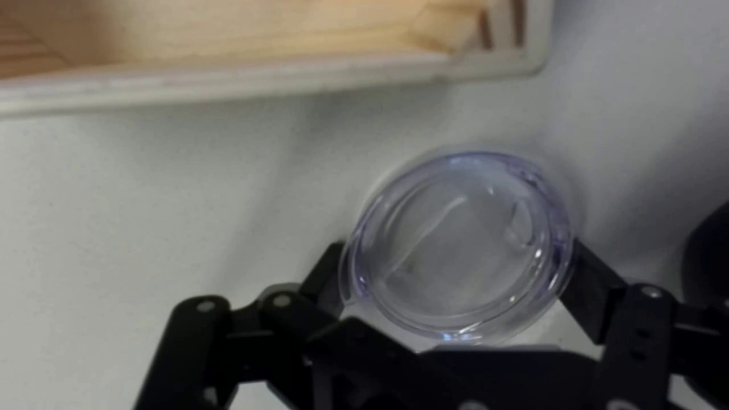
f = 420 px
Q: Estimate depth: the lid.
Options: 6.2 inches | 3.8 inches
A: 6.2 inches
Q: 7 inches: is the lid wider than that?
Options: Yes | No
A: No
